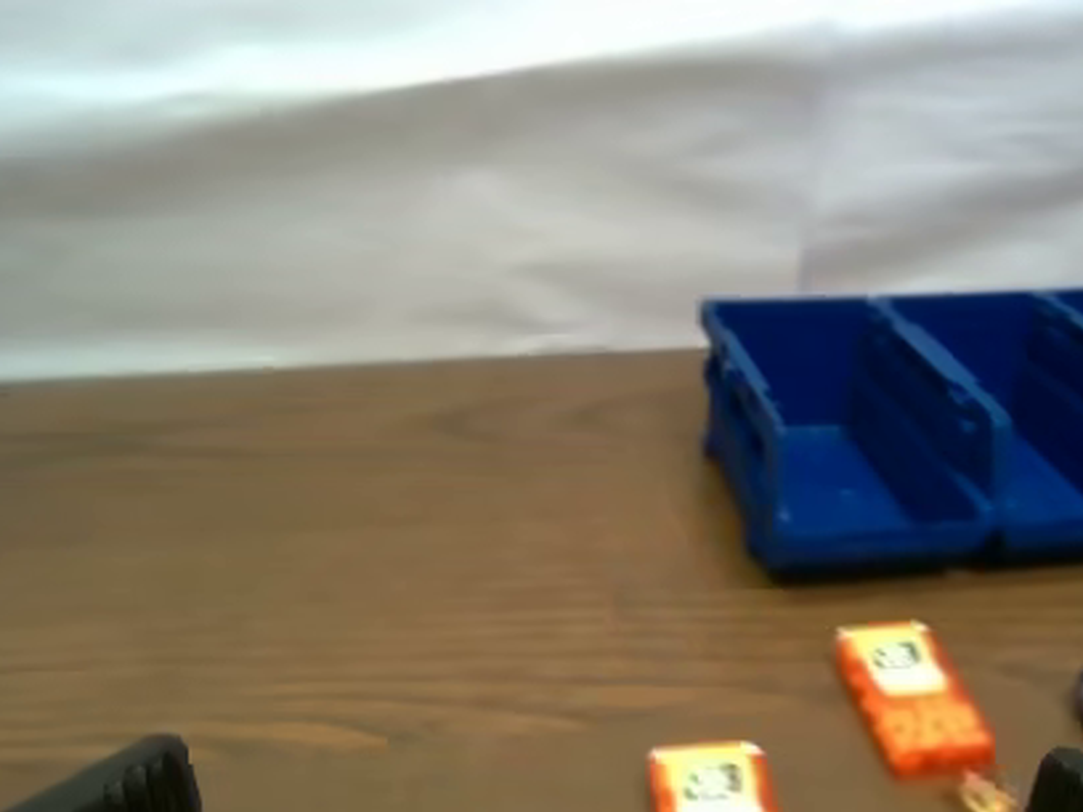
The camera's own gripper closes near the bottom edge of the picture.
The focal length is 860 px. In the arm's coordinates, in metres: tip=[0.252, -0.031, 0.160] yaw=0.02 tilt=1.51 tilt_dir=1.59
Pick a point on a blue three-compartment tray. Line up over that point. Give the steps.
Blue three-compartment tray: at (1076, 420)
Going straight down, the gripper lands: below the image
Offset right in the image ~ 0.232 m
Offset up in the image ~ 0.354 m
Image right, in the arm's axes = (cos(yaw), sin(yaw)) = (cos(0.02), sin(0.02)) = (1.000, 0.020)
Image up, in the arm's axes = (-sin(yaw), cos(yaw)) = (-0.020, 1.000)
Move = offset right * image right + offset up * image up = 0.232 * (1.000, 0.020) + 0.354 * (-0.020, 1.000) = (0.225, 0.359) m
New position = tip + move = (0.252, -0.031) + (0.225, 0.359) = (0.477, 0.328) m
Distance to move = sqrt(0.225**2 + 0.359**2) = 0.424 m
Lined up to begin with (within 0.02 m)? 0.424 >= 0.02, so no
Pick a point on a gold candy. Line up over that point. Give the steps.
Gold candy: at (988, 805)
Going straight down, the gripper lands: below the image
Offset right in the image ~ 0.123 m
Offset up in the image ~ 0.132 m
Image right, in the arm's axes = (cos(yaw), sin(yaw)) = (cos(0.02), sin(0.02)) = (1.000, 0.020)
Image up, in the arm's axes = (-sin(yaw), cos(yaw)) = (-0.020, 1.000)
Move = offset right * image right + offset up * image up = 0.123 * (1.000, 0.020) + 0.132 * (-0.020, 1.000) = (0.120, 0.134) m
New position = tip + move = (0.252, -0.031) + (0.120, 0.134) = (0.372, 0.103) m
Distance to move = sqrt(0.120**2 + 0.134**2) = 0.180 m
Lined up to begin with (within 0.02 m)? 0.180 >= 0.02, so no
